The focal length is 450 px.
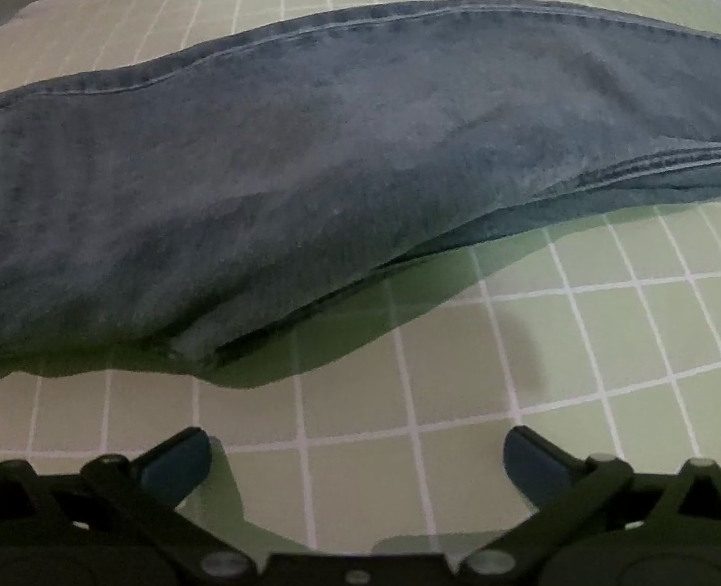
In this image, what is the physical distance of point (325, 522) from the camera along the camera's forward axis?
13.9 centimetres

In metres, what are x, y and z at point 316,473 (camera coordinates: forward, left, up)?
(0.148, 0.015, -0.062)

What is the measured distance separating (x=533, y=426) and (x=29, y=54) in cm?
53.8

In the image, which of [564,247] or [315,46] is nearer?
[564,247]

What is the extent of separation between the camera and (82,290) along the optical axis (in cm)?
14.7

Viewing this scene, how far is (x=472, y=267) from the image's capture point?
0.189 meters

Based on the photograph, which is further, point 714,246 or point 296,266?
point 714,246

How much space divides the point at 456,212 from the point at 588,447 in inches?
3.99

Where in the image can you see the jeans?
(291,172)

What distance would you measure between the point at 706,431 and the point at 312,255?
0.592 feet

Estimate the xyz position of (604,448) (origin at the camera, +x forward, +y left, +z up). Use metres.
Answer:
(0.149, -0.094, -0.059)

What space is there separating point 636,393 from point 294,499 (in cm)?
14.1

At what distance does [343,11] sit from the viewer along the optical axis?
27.0cm

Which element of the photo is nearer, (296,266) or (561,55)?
(296,266)

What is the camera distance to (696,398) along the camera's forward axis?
157 mm

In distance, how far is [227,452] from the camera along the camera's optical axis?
151 millimetres

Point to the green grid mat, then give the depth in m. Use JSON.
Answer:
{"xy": [627, 336], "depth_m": 0.173}

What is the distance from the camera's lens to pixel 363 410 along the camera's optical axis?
0.522 feet

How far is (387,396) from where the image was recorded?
6.36 inches
